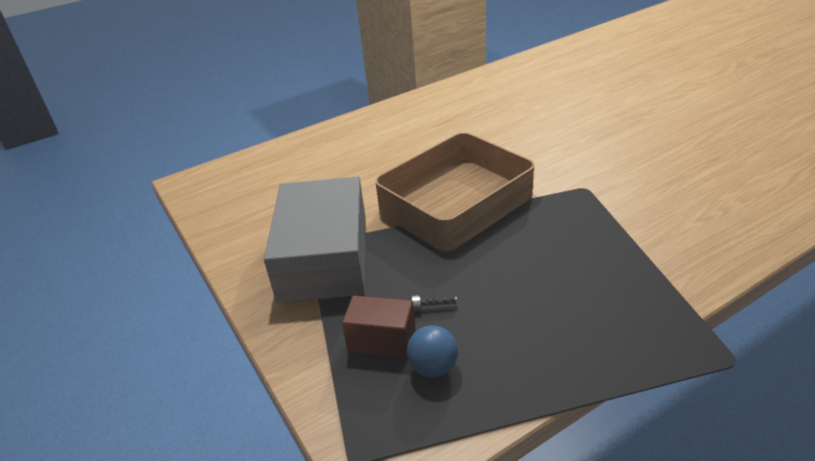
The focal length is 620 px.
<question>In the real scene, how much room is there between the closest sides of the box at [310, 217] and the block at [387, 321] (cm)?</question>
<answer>3.8</answer>
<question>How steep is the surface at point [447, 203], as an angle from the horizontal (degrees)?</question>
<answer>0</answer>
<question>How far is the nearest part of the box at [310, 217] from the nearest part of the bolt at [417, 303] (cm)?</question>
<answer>5.0</answer>
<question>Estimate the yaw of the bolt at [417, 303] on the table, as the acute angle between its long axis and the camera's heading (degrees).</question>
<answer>88</answer>
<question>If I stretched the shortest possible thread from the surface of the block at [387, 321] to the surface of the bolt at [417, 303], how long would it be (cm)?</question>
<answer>1.8</answer>
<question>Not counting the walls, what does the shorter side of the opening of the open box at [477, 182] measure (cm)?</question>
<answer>11.7</answer>
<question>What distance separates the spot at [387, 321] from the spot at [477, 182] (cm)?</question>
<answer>27.7</answer>
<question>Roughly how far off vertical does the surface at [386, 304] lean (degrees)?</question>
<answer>90</answer>
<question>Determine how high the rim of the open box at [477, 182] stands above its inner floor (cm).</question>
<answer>3.9</answer>
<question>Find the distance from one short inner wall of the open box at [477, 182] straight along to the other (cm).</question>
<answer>14.6</answer>
